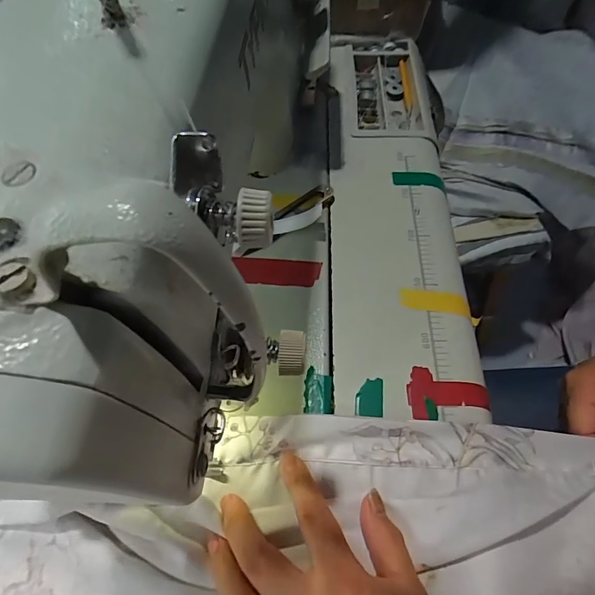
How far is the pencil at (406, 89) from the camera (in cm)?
47.4
